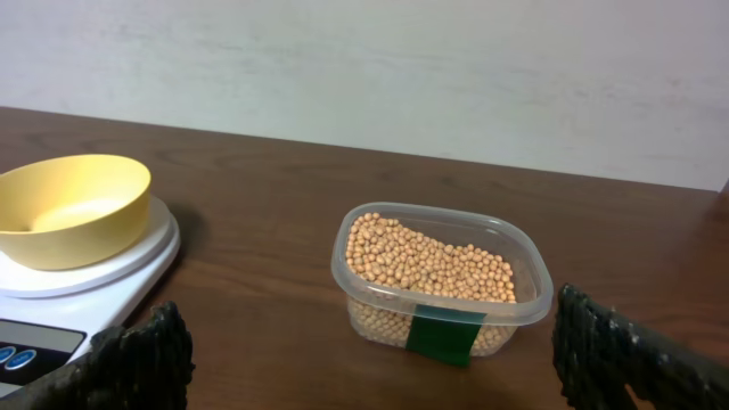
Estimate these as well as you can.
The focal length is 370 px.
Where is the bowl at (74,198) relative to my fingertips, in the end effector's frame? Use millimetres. Left: 263 mm, down: 64 mm, forward: 232 mm.
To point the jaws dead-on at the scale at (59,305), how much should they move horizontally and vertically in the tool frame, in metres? Left: 0.222 m, down: 0.109 m.
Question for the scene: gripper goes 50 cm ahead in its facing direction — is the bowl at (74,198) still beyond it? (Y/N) N.
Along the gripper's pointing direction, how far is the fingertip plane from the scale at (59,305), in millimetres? 140 mm.
